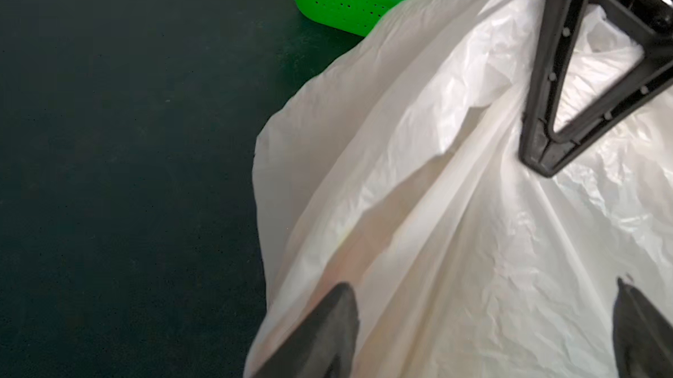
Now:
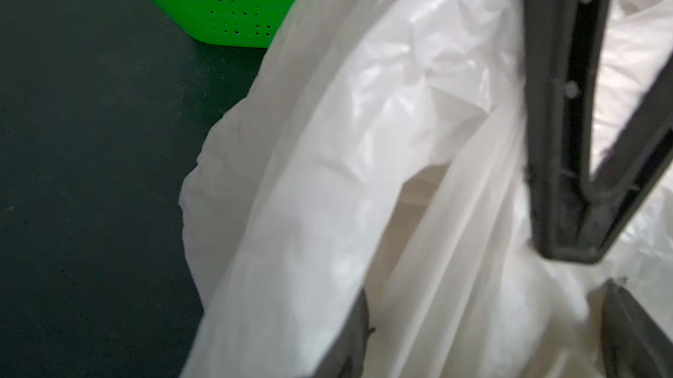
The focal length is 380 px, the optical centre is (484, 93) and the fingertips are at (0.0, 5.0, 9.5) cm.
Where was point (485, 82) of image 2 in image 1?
[514, 67]
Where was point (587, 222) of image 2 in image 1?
[548, 151]
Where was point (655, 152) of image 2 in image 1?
[594, 128]
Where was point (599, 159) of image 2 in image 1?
[563, 124]
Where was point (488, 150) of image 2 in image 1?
[509, 101]
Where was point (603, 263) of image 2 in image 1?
[550, 177]
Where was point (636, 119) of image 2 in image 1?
[588, 109]
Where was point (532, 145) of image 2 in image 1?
[528, 101]
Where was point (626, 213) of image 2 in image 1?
[571, 155]
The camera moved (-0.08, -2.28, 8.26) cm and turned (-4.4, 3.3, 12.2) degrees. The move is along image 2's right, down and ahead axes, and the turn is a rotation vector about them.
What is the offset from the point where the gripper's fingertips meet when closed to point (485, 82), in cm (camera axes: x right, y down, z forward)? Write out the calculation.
Same point in image 1: (514, 67)
Lens distortion: small, but non-square pixels can throw off triangulation
Depth ~ 7.6 cm
Right of the camera = (x - centre x) * depth / focal length = (485 - 484) * 7.6 / 380 = 0.0 cm
Down from the camera = (y - centre y) * depth / focal length = (82 - 93) * 7.6 / 380 = -0.2 cm
Offset = (right, down, depth) - fingertips = (0.0, -0.2, 7.6) - (0.0, 5.0, 9.5) = (0.0, -5.2, -1.9) cm
Would the fingertips close on that exact spot? no
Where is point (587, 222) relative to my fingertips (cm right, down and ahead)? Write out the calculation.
Same point in image 1: (548, 151)
Lens distortion: small
Without the rotation = (548, 151) rotated by (4.4, -3.3, -12.2) degrees = (533, 109)
Disparity in y = 109 - 222 = -113 px
Pixels from centre = 109 - 93 = 16 px
Depth = (focal length * move down - pixels from centre * move ahead) / disparity = (380 * (-2.28) - 16 * 8.26) / (-113) = (-866.4 - 132.16) / (-113) = -998.56 / (-113) = 8.8 cm
Right of the camera ~ 2.4 cm
Down from the camera ~ 2.8 cm
Offset = (right, down, depth) - fingertips = (2.4, 2.8, 8.8) - (0.0, 5.0, 9.5) = (2.4, -2.2, -0.7) cm
Would the fingertips close on that exact spot? no
